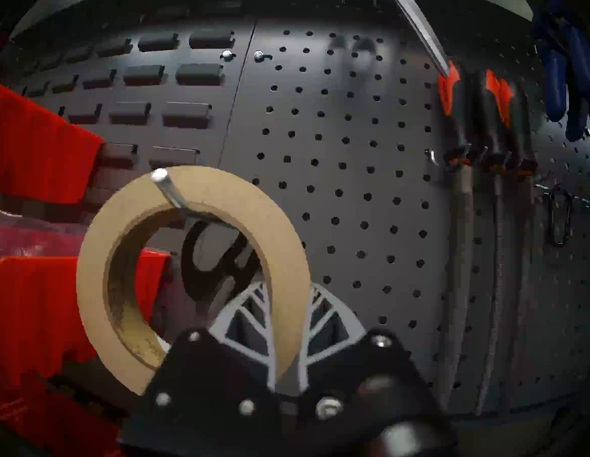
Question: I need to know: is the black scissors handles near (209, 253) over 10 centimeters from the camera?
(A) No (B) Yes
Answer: (B) Yes

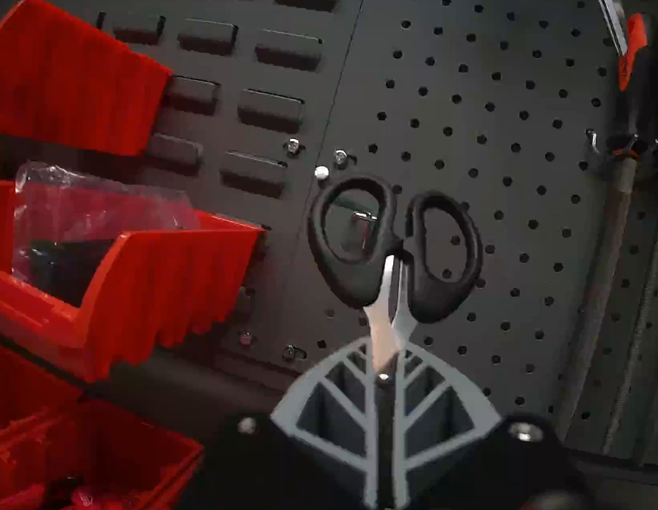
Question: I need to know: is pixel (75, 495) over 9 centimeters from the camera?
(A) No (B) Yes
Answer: (B) Yes

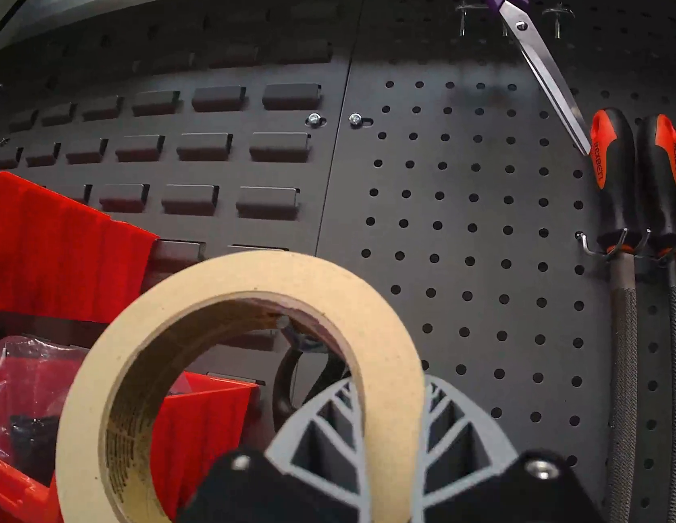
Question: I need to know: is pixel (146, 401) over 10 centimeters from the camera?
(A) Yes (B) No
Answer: (A) Yes

